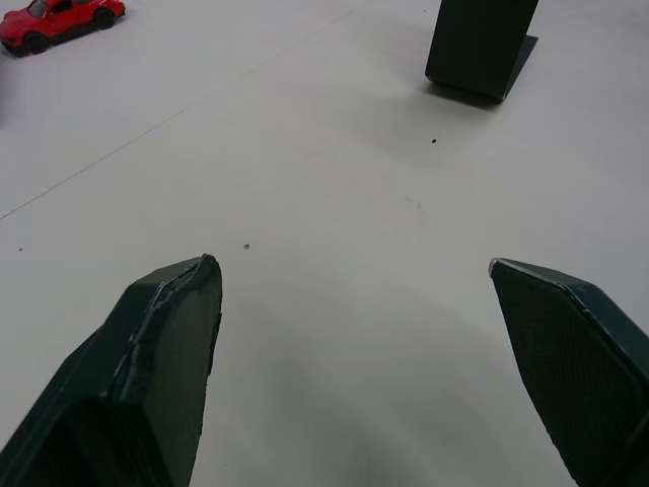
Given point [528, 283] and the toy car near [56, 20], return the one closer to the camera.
point [528, 283]
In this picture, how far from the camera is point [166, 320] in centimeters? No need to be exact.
6 centimetres
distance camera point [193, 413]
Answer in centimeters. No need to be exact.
7 centimetres
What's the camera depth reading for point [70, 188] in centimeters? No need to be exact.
23 centimetres
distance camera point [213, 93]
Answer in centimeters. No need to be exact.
28 centimetres
